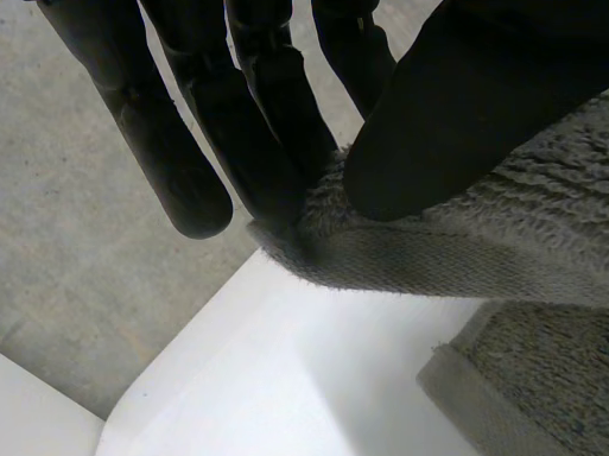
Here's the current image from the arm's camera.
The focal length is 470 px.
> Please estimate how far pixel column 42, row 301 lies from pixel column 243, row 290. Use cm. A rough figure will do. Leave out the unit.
23
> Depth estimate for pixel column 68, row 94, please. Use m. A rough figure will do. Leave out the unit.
0.49
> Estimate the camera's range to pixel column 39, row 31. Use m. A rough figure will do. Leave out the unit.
0.48
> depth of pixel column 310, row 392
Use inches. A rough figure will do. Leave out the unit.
10
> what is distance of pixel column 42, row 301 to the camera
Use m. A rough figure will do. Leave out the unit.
0.52
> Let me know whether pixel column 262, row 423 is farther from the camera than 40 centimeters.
No
